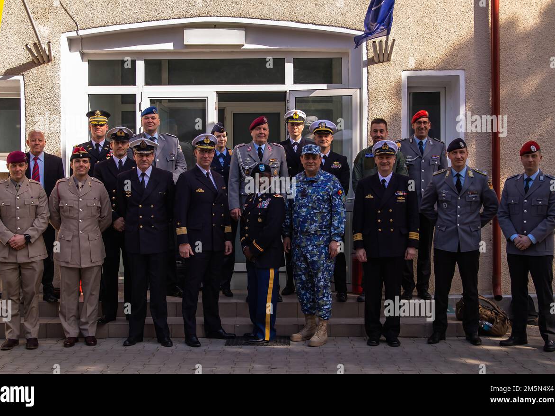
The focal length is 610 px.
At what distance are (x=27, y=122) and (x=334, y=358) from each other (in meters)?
5.59

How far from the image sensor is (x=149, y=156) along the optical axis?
6905 millimetres

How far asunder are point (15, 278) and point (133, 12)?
13.8 ft

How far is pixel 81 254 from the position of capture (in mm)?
6861

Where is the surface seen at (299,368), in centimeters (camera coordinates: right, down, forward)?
(22, 156, 593)

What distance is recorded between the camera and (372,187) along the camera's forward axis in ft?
22.8

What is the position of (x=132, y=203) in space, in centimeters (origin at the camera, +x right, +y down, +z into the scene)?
(-163, -5, 687)

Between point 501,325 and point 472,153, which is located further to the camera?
point 472,153

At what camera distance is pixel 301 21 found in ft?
28.8

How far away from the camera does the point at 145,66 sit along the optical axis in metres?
9.22

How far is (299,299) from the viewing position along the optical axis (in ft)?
23.0

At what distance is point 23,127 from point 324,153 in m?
4.37

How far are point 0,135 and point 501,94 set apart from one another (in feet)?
24.0

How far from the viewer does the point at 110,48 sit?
907 cm

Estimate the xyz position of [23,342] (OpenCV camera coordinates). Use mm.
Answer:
(-2965, 1579, 7113)

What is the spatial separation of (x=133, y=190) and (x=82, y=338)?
1.89 m

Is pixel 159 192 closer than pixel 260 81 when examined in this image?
Yes

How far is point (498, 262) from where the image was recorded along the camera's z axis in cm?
848

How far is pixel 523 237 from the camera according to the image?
676 centimetres

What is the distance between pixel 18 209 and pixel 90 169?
1118mm
